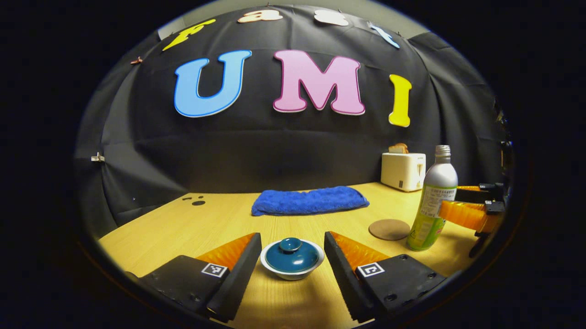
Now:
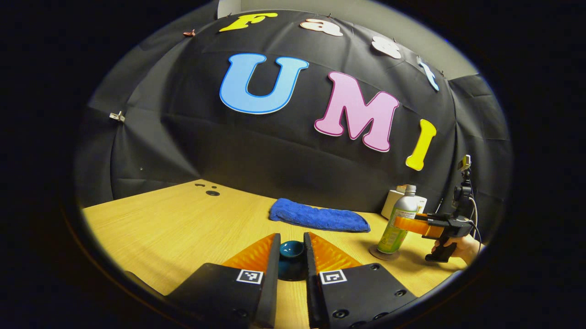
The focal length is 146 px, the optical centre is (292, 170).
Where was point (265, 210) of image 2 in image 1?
[249, 207]
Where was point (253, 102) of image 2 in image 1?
[207, 103]
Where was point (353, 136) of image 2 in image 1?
[319, 106]
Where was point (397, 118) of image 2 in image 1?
[362, 78]
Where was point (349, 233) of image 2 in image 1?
[344, 213]
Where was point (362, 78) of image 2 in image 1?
[312, 49]
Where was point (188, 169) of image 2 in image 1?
[175, 187]
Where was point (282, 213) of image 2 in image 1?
[262, 206]
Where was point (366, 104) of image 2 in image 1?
[323, 72]
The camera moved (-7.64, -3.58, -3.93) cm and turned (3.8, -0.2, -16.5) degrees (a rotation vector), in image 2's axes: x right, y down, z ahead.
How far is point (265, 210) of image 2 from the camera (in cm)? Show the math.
Same point in image 1: (249, 207)
Lens distortion: too large to triangulate
Depth ≈ 47.2 cm
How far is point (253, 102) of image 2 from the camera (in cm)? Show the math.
Same point in image 1: (207, 103)
Lens distortion: too large to triangulate
Depth ≈ 48.0 cm
